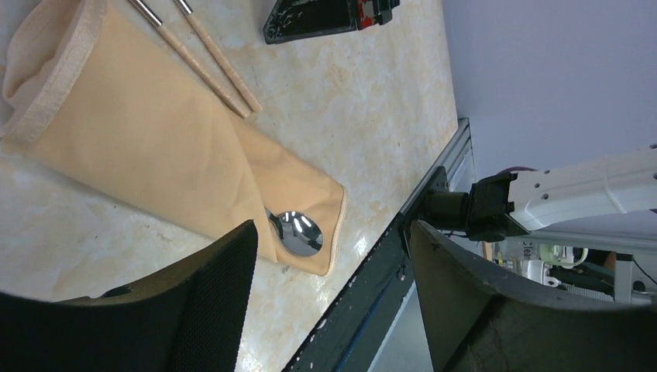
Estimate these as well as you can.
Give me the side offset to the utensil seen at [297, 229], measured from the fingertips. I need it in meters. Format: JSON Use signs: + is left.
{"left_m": 0.030}
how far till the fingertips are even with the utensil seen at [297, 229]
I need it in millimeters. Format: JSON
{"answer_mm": 69}
